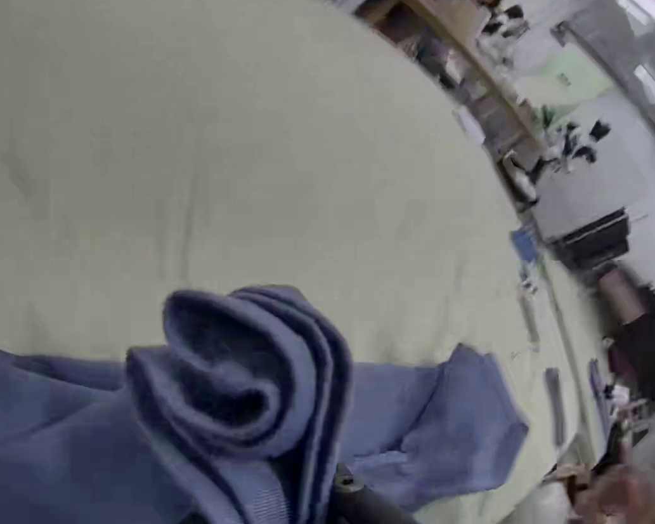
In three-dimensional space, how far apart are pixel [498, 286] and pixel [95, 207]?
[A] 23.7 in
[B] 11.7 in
A
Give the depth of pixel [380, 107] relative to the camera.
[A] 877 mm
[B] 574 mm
B
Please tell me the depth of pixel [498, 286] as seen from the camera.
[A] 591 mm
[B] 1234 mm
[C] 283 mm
A
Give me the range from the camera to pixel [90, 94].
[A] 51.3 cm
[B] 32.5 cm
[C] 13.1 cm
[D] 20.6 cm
D
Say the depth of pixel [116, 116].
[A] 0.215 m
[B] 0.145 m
A
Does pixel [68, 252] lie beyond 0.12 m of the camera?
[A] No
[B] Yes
B
